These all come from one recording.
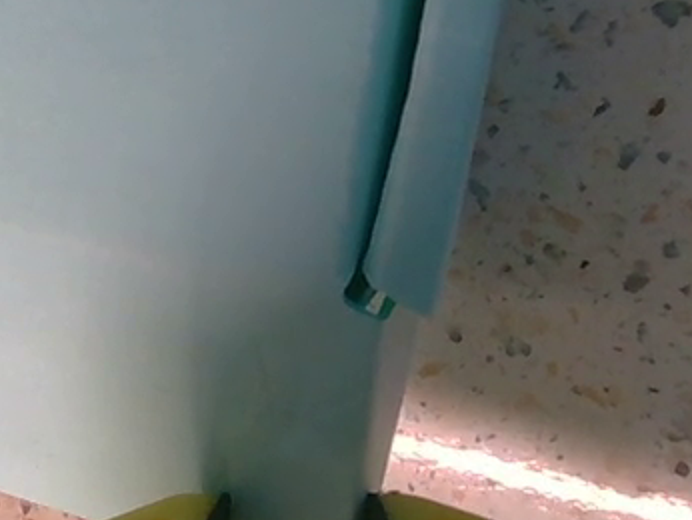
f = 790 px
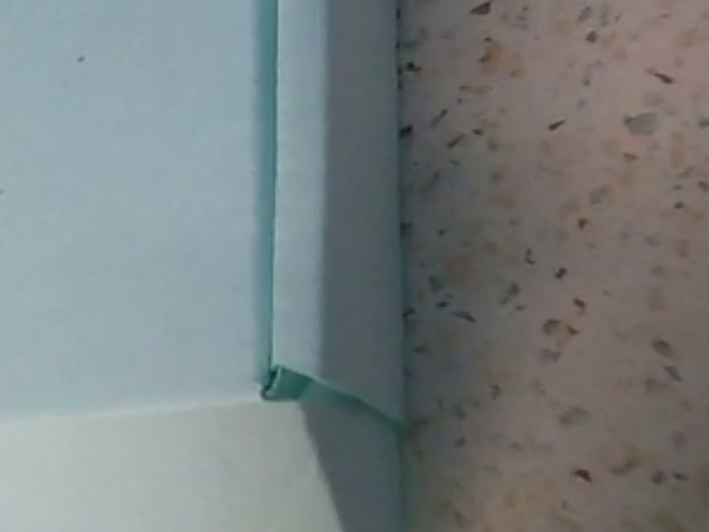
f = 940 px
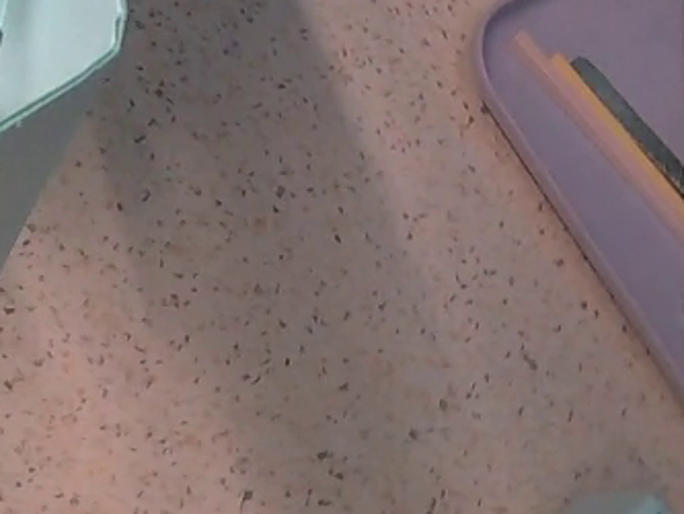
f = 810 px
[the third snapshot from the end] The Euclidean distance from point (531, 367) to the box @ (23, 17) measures 8.1 cm.
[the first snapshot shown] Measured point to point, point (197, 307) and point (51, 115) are 2.8 cm apart.
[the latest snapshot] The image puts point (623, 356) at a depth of 35.2 cm.
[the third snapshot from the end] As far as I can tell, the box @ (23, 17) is 8.5 cm from the camera.
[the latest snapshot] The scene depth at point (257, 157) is 30.6 cm.
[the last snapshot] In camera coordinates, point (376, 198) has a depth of 32.4 cm.
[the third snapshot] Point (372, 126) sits 33.2 cm from the camera.
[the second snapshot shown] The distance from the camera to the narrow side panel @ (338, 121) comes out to 12.9 cm.
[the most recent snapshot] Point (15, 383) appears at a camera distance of 24.7 cm.
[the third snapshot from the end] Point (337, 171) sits 8.1 cm from the camera.
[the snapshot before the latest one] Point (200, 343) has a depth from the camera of 11.7 cm.
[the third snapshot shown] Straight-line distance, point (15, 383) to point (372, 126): 17.2 cm.
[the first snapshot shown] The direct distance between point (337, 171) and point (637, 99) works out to 4.5 cm.
